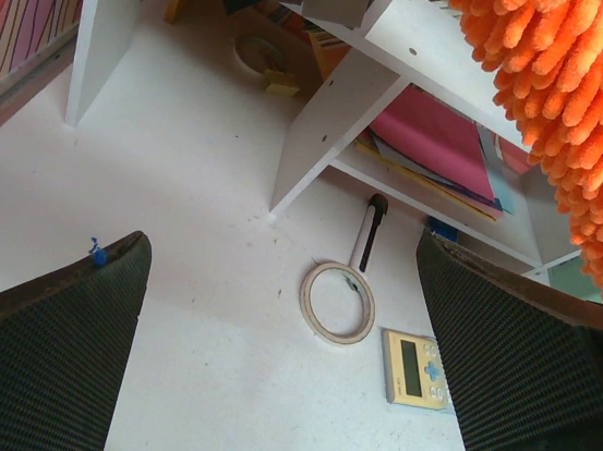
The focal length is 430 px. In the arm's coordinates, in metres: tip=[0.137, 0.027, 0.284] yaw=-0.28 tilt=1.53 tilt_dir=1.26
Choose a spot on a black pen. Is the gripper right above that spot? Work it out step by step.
Black pen: at (372, 230)
Going straight down, the gripper lands at: (122, 393)
Gap right in the image ≈ 0.275 m
Gap up in the image ≈ 0.225 m
Image right, in the arm's axes = (cos(yaw), sin(yaw)) = (cos(-0.28), sin(-0.28)) = (0.961, -0.276)
Image up, in the arm's axes = (-sin(yaw), cos(yaw)) = (0.276, 0.961)
Move = gap right × image right + gap up × image up = 0.275 × (0.961, -0.276) + 0.225 × (0.276, 0.961) = (0.326, 0.140) m
Goal = tip + move = (0.137, 0.027) + (0.326, 0.140) = (0.463, 0.167) m
Length of the move = √(0.326² + 0.140²) = 0.355 m
Lined up (within 0.02 m)? 0.355 ≥ 0.02, so no
